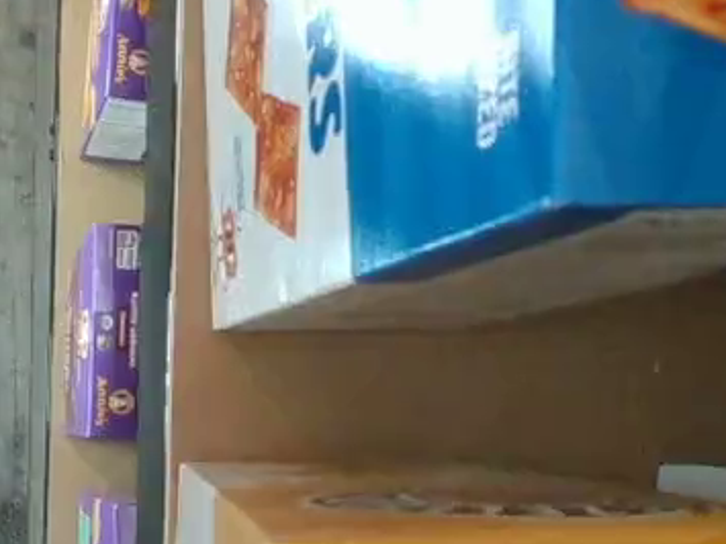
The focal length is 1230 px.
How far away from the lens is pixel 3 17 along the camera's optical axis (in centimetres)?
105.2

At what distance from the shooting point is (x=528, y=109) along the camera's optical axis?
0.146 metres

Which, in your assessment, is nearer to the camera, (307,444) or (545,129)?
(545,129)

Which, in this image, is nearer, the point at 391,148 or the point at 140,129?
the point at 391,148

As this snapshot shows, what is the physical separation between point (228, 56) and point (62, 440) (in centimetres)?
70.7

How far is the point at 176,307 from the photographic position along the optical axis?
335 mm

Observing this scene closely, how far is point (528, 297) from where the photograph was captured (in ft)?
0.857

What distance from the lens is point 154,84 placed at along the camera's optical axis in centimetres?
39.0

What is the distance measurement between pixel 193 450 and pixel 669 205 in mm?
217

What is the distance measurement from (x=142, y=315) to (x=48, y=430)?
634mm

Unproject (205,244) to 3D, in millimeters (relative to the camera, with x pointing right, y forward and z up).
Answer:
(-43, 339, 8)

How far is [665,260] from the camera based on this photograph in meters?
0.198

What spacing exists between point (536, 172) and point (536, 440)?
230mm

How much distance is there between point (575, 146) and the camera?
0.137 m

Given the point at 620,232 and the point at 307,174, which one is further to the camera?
the point at 307,174

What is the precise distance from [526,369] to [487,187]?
214 millimetres

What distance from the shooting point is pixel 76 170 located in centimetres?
98.5

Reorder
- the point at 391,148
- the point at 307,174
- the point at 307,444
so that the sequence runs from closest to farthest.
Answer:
1. the point at 391,148
2. the point at 307,174
3. the point at 307,444

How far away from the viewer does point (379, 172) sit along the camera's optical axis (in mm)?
197

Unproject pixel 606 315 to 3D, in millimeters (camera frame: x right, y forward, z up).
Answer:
(72, 373, -13)

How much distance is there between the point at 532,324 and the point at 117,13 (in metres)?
0.519

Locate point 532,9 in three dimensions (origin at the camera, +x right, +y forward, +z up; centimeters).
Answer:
(1.9, 14.6, 3.0)

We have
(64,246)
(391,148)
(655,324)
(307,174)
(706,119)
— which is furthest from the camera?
(64,246)
